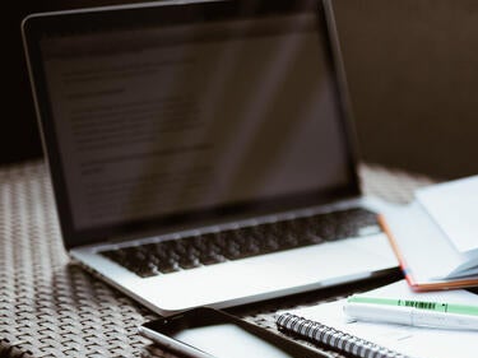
Looking at the spiral notebook and the laptop keyboard, what sits nearer the lens is the spiral notebook.
A straight line from the pen at (430, 317) to the white smartphone at (239, 348) would be 134 mm long.
